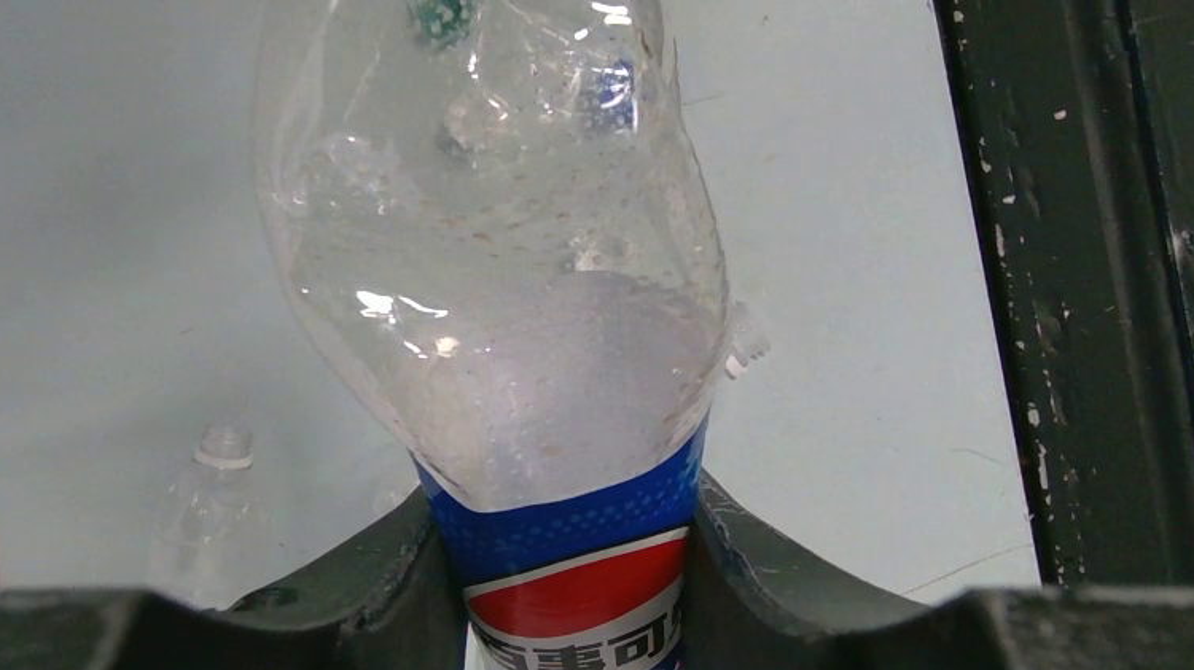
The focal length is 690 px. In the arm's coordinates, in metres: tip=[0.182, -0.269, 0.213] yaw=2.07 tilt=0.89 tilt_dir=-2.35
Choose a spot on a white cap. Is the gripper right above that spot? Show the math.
White cap: at (225, 441)
Spot straight below the gripper: (716, 402)
Error right in the image ~ -0.284 m
Error up in the image ~ -0.027 m
Image right, in the arm's axes = (cos(yaw), sin(yaw)) = (cos(2.07), sin(2.07)) = (-0.479, 0.878)
Image up, in the arm's axes = (-sin(yaw), cos(yaw)) = (-0.878, -0.479)
Move = error right * image right + error up * image up = -0.284 * (-0.479, 0.878) + (-0.027) * (-0.878, -0.479) = (0.160, -0.236) m
Target = tip + move = (0.182, -0.269) + (0.160, -0.236) = (0.342, -0.505) m
Distance to move = sqrt(0.160**2 + (-0.236)**2) = 0.285 m
Lined up (within 0.02 m)? 0.285 >= 0.02, so no
